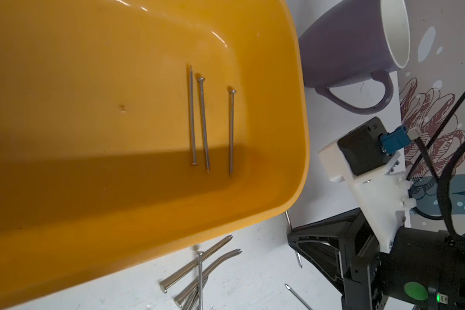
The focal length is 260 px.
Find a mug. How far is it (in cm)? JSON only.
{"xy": [353, 45], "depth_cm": 25.2}
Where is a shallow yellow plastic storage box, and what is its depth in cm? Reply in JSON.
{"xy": [40, 185], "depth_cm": 14.4}
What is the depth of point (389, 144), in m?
0.198
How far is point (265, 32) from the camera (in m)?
0.210
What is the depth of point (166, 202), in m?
0.194
